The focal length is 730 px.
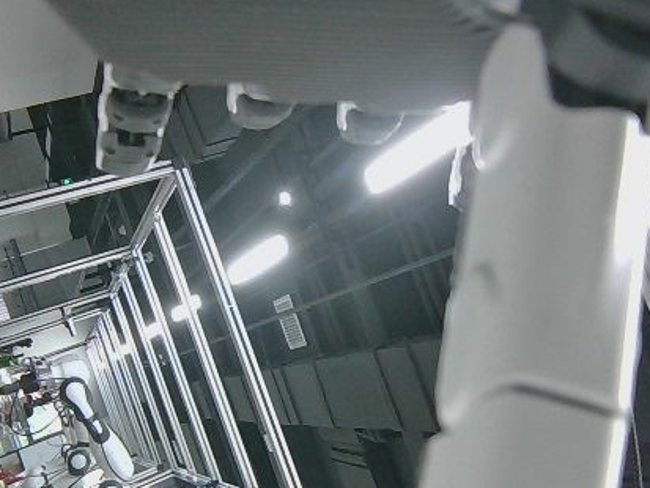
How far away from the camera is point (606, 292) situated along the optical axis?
11.6 centimetres

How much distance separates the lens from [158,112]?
20.9 cm

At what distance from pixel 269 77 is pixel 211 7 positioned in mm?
18

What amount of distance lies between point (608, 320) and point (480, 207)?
27mm

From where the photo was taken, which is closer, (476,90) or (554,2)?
(554,2)

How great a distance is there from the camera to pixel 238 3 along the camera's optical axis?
0.091 m

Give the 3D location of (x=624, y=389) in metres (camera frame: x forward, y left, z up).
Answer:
(0.123, -0.050, -0.025)

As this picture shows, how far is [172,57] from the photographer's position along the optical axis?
0.105 metres

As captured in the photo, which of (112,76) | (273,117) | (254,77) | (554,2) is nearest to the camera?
(554,2)

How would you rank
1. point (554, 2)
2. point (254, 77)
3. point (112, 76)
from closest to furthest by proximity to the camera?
point (554, 2) < point (254, 77) < point (112, 76)

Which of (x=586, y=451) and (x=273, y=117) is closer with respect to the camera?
(x=586, y=451)

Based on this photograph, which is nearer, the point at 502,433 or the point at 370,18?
the point at 370,18

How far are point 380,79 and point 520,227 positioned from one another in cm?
3.2

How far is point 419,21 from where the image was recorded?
96mm

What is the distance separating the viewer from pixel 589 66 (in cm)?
8.9

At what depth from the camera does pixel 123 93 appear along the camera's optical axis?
0.630 ft

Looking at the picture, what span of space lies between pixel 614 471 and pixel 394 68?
0.078 m

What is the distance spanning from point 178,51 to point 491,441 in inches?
3.13

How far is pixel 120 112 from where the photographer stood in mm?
203

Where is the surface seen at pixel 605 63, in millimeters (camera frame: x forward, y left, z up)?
(87, -33, 21)

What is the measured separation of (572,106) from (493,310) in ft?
0.129

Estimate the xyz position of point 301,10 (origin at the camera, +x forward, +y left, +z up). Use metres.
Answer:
(0.092, 0.003, 0.029)

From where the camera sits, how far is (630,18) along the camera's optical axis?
3.16 inches
